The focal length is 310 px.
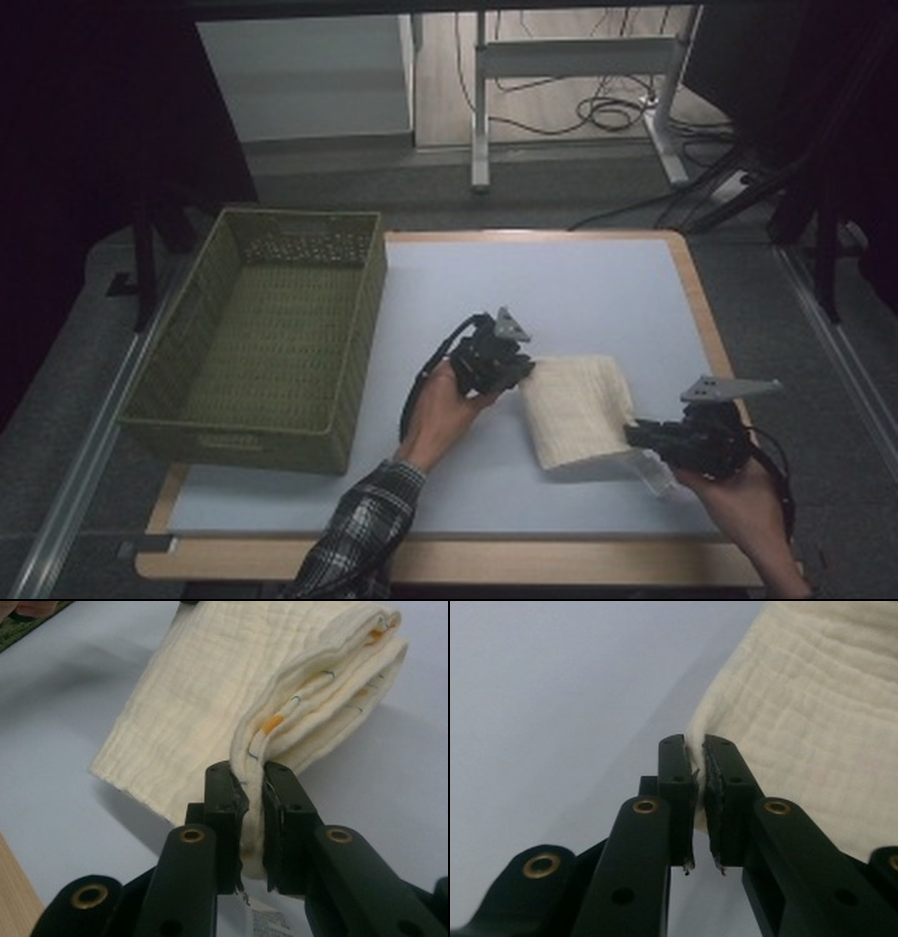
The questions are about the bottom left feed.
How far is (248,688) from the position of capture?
0.15 m

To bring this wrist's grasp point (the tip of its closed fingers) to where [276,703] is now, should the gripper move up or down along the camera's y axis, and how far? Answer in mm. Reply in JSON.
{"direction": "up", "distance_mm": 30}

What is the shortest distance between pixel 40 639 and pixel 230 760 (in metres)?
0.32

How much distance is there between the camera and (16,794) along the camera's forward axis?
213 millimetres

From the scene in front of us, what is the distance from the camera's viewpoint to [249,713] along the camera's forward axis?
0.11 meters

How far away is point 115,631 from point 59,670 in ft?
0.22

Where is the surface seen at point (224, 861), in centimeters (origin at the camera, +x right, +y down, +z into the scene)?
(0.0, 2.4, 7.8)

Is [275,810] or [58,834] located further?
[58,834]

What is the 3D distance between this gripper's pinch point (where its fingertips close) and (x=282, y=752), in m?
0.02

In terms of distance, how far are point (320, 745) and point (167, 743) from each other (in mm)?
74

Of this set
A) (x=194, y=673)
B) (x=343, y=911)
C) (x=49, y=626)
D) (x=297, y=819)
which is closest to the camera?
(x=343, y=911)

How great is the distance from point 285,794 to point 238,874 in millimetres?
25

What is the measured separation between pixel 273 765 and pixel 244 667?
2.88 inches

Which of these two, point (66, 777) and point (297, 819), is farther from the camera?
point (66, 777)

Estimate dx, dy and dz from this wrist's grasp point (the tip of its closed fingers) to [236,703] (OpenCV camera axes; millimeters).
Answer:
(-1, -37, 32)

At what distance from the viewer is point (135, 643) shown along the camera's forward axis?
0.28 m

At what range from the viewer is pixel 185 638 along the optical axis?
0.583ft

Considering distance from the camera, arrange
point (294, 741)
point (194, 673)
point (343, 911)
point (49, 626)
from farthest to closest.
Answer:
point (49, 626), point (194, 673), point (294, 741), point (343, 911)

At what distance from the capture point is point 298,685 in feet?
0.36

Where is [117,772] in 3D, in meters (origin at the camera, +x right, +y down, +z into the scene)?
(-0.057, 0.002, 0.162)

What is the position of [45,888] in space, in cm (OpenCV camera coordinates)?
(-10.1, 6.8, 17.0)

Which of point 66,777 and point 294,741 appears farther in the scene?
point 66,777

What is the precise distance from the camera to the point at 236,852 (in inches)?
3.10

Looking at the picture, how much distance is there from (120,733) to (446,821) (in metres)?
0.17

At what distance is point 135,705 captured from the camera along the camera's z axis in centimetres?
17.7

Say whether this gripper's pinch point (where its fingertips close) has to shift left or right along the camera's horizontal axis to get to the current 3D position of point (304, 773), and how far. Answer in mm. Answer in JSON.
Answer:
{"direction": "right", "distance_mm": 38}

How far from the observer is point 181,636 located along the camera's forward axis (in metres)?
0.18
